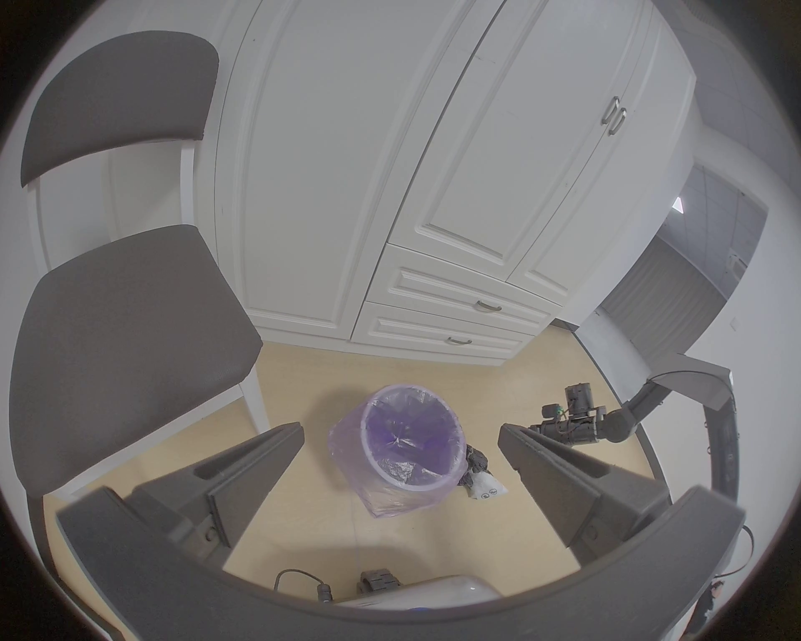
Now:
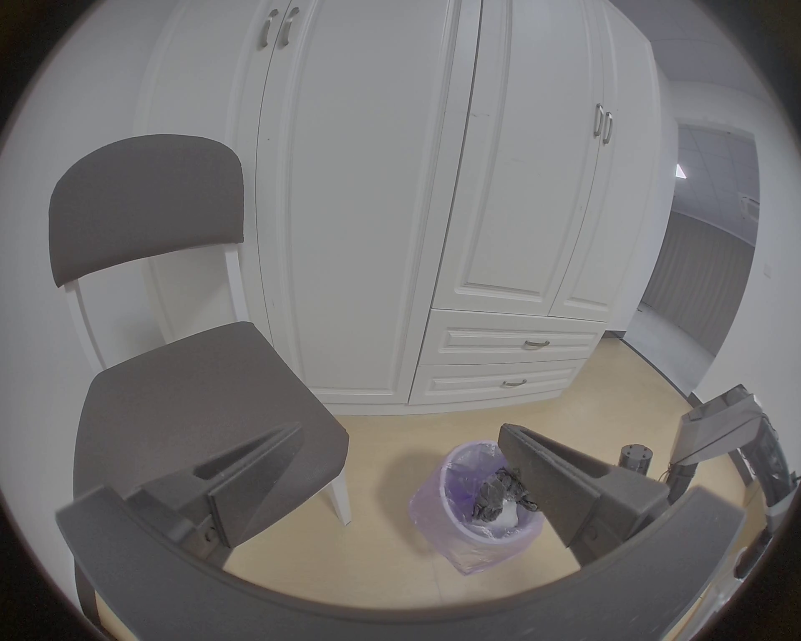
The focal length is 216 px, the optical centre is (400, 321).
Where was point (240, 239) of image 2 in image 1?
[200, 136]
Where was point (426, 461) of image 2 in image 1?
[357, 398]
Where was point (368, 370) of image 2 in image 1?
[312, 297]
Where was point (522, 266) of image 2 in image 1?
[490, 222]
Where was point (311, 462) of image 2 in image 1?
[215, 362]
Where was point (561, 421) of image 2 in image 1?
[497, 389]
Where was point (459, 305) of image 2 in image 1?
[416, 246]
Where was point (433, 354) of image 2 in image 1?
[381, 292]
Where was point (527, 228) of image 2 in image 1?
[504, 185]
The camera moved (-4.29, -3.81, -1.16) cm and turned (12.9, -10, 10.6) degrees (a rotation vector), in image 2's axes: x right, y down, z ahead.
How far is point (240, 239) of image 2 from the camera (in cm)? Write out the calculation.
Match in image 1: (200, 136)
Lens distortion: too large to triangulate
Depth ≈ 33.7 cm
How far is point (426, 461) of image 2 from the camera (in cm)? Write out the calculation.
Match in image 1: (357, 398)
Lens distortion: too large to triangulate
Depth ≈ 61.0 cm
